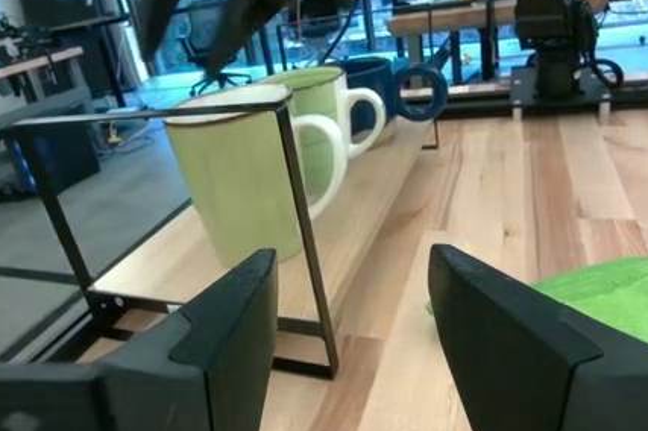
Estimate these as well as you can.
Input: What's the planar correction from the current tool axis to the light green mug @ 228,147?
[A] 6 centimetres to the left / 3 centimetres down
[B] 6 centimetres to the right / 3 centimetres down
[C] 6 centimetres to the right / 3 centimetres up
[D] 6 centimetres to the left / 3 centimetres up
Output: A
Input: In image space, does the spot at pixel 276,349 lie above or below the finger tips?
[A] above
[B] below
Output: B
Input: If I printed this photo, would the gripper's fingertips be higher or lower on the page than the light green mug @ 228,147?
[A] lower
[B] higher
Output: A
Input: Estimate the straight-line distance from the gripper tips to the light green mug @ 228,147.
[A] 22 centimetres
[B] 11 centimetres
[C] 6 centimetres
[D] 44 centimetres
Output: A
